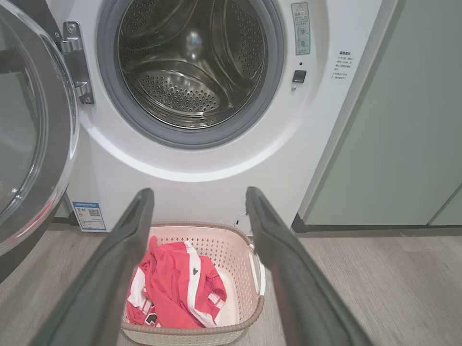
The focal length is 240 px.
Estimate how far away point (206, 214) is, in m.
0.649
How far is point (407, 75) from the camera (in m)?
0.437
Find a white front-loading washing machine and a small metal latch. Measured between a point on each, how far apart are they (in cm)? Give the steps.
White front-loading washing machine: at (221, 73), depth: about 81.2 cm
Small metal latch: at (71, 43), depth: about 39.0 cm
Difference across the image: about 29.9 cm
Depth difference = 81.2 - 39.0 = 42.2 cm
Total distance = sqrt(difference across the image^2 + depth difference^2) = sqrt(29.9^2 + 42.2^2) = 51.7 cm
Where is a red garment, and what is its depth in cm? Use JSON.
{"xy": [178, 282], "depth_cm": 50.3}
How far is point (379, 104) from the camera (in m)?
0.471
